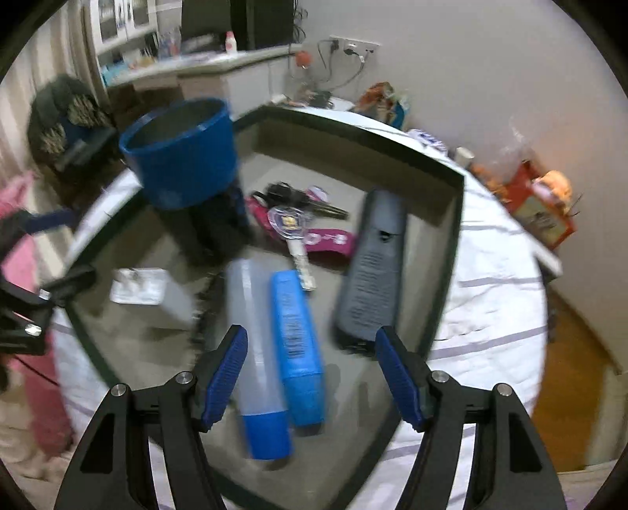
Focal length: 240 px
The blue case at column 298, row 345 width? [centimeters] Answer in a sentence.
The width across the blue case at column 298, row 345 works out to 2.3 centimeters.
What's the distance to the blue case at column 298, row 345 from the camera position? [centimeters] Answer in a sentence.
In camera coordinates, the blue case at column 298, row 345 has a depth of 12.4 centimeters.
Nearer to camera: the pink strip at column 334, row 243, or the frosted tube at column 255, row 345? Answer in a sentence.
Out of the pink strip at column 334, row 243 and the frosted tube at column 255, row 345, closest to the camera is the frosted tube.
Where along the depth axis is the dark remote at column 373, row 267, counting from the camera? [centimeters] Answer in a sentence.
The camera sees the dark remote at column 373, row 267 at a depth of 16.3 centimeters.
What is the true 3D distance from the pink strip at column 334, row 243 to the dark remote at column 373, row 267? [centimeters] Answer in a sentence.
The direct distance between the pink strip at column 334, row 243 and the dark remote at column 373, row 267 works out to 3.4 centimeters.
